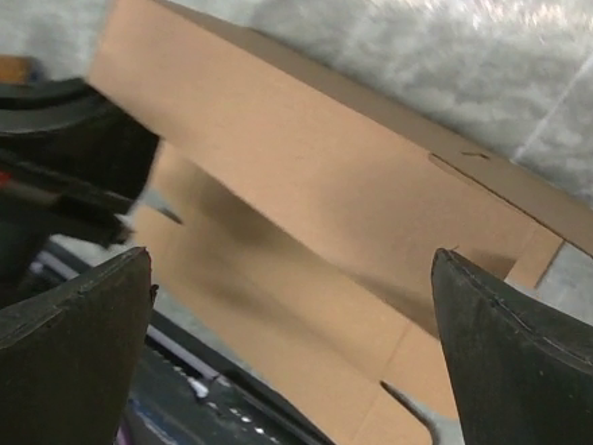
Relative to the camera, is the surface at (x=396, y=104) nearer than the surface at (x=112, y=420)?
No.
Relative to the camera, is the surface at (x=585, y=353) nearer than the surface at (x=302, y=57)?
Yes.
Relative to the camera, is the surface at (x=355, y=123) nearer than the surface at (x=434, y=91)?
Yes.
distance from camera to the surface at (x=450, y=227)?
Approximately 166 mm.
